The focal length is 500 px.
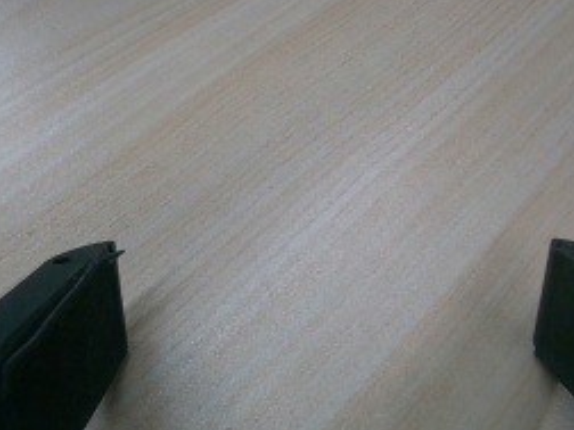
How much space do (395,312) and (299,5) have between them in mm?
100

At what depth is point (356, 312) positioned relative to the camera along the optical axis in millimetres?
105

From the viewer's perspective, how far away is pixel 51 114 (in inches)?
5.20

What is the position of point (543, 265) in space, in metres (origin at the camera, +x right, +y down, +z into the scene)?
(0.058, 0.011, 0.111)

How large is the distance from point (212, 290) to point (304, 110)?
55 millimetres

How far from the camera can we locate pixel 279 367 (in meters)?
0.099

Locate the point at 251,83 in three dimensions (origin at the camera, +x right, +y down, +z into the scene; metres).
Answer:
(-0.010, -0.036, 0.138)

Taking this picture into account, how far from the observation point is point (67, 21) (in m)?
0.150

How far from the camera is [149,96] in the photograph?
13.5 cm

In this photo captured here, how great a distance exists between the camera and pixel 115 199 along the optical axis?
0.391 ft

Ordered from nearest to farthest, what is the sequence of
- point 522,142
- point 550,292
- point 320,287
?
point 550,292 < point 320,287 < point 522,142

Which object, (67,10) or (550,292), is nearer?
(550,292)

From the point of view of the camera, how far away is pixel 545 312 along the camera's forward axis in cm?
8.8

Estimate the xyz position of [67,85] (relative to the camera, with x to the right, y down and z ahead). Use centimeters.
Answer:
(-6.0, -3.6, 13.7)

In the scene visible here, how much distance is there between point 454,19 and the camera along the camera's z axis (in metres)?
0.151

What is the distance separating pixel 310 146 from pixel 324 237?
0.086 feet

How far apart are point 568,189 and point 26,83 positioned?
0.477 feet

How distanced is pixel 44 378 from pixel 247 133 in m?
0.081

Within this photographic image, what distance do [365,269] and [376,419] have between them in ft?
0.104

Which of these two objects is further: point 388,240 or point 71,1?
point 71,1

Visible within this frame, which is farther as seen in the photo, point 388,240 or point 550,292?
point 388,240

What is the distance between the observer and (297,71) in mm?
140

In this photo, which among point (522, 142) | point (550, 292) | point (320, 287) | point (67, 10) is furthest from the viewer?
point (67, 10)
